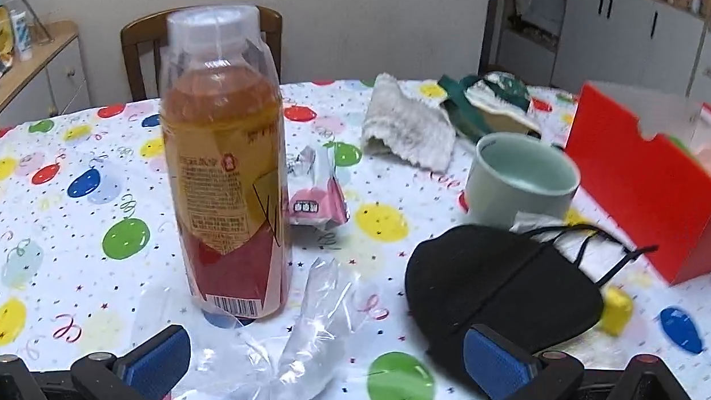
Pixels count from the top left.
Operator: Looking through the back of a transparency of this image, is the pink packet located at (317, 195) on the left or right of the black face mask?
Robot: Right.
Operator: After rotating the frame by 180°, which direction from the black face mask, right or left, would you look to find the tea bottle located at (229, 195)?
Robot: Right.
